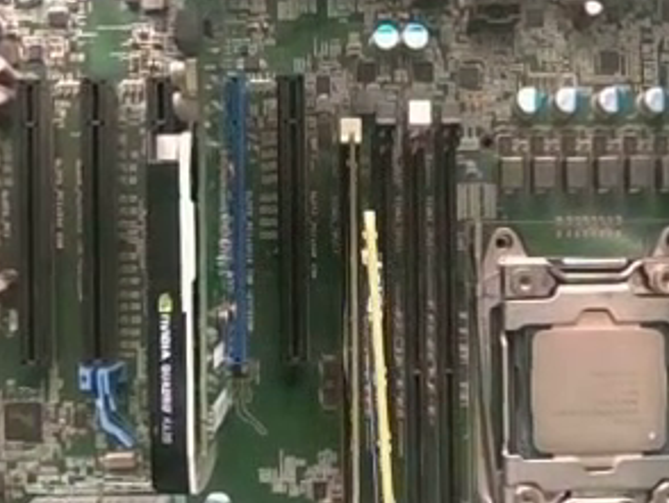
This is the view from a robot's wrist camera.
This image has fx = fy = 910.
Operator: Give me the depth of point 92,310. (in inches) Answer in JSON.
Robot: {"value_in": 11.1}
Operator: Please tell me the depth of point 103,324 as seen from the camera. (in inches) Answer in JSON.
Robot: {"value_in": 11.2}
Operator: need distance point 349,285 to the silver square CPU socket located at 597,383
(in inches) Answer in JSON.
Robot: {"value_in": 3.3}
Operator: Find the depth of the silver square CPU socket located at 597,383. (in inches) Answer in JSON.
Robot: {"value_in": 11.2}
Operator: How far is point 7,14 from me, looking through this camera (inches)? Answer in JSON.
Robot: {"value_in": 11.3}
Operator: Estimate depth: point 438,253. (in inches) Answer in JSON.
Robot: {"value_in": 11.3}
